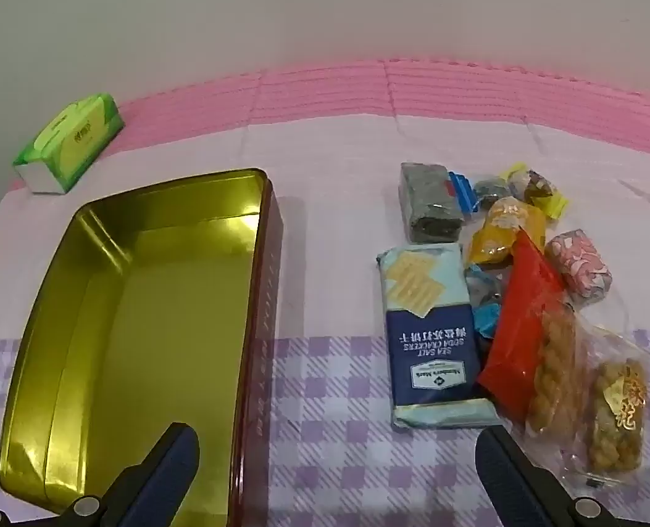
Seen from the camera, point column 404, row 151 lies further off than point column 345, row 446 by about 142 mm.
Point column 576, row 183 appears at a camera distance of 294 mm.
The depth of point column 94, row 338 is 251 mm.
Measured in 3D, the distance from point column 345, row 446 to point column 94, row 338 is 205 mm.
The distance separating point column 491, row 419 and point column 205, row 403 is roughly 169 mm.
In the comparison between point column 205, row 403 and point column 491, row 419, the closer to the camera is point column 491, row 419.
Point column 265, row 357 has a depth from the camera of 210 mm.
